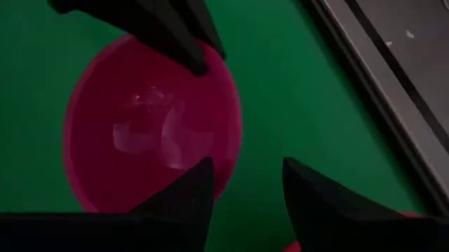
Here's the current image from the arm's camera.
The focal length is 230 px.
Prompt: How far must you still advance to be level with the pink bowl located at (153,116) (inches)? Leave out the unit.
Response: 2

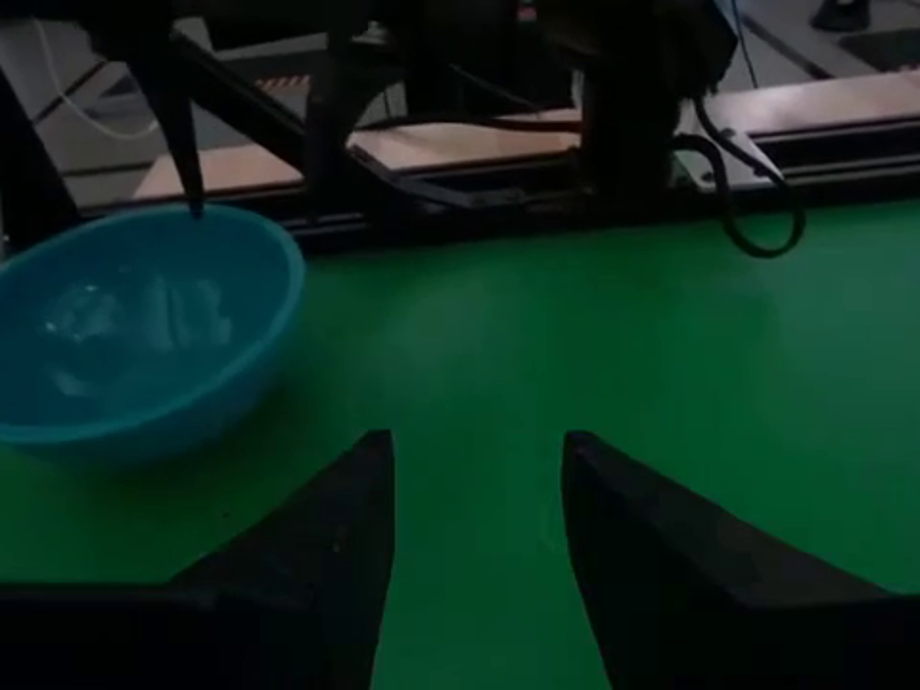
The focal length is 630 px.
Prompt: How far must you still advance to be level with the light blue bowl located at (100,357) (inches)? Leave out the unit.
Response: 7

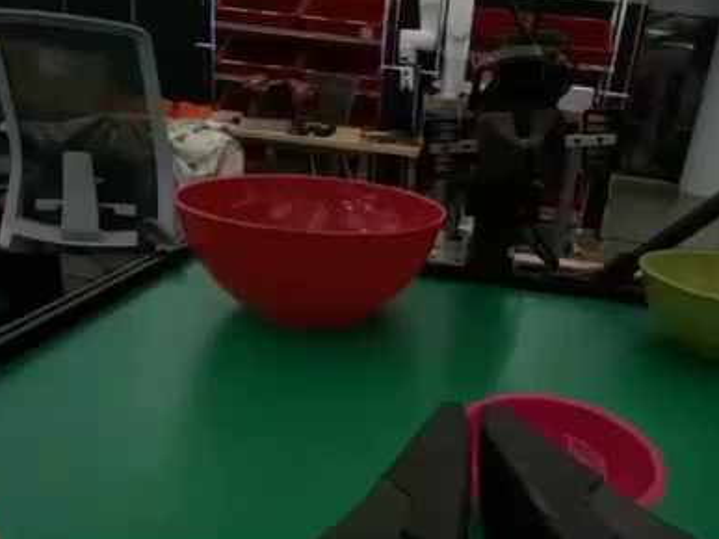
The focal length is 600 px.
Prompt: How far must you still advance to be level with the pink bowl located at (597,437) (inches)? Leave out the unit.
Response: 9

